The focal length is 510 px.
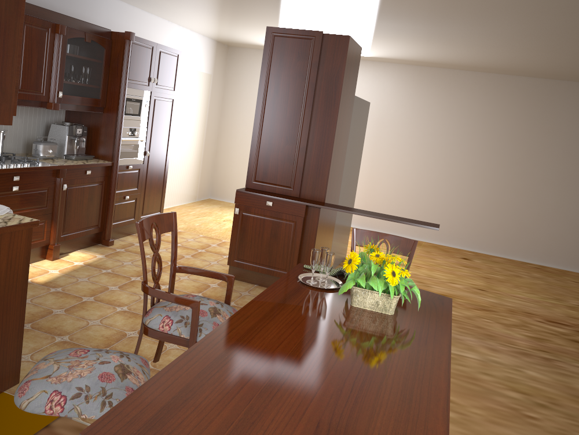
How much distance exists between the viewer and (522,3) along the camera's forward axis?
132 inches

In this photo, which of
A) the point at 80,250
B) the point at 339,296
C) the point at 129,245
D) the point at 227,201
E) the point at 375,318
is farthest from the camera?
the point at 227,201

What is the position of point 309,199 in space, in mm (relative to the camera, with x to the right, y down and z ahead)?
(170, -152, 4357)

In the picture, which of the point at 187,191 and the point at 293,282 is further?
the point at 187,191

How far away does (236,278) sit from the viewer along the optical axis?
4.53 m

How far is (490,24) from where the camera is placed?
4.07 m

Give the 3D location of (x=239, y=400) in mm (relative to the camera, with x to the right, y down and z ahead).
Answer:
(-123, 447, 1301)

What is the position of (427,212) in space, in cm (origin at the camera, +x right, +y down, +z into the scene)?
(197, -7, 735)

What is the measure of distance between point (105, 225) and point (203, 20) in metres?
2.63

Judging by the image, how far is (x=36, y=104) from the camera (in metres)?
4.02

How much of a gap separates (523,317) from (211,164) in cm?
515

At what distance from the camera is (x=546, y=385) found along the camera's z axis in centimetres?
340

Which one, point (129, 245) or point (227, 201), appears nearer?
point (129, 245)

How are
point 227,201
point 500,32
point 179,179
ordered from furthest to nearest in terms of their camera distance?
point 227,201, point 179,179, point 500,32

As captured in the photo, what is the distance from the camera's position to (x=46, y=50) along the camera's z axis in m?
3.98

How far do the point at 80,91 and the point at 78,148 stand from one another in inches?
21.7

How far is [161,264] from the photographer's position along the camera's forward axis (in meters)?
2.36

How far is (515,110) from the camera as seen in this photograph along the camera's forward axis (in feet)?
22.3

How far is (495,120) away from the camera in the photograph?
271 inches

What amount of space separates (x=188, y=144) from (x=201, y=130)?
41 cm

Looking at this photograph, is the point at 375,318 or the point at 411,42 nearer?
the point at 375,318

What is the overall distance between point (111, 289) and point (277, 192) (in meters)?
1.54

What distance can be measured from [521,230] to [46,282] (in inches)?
232
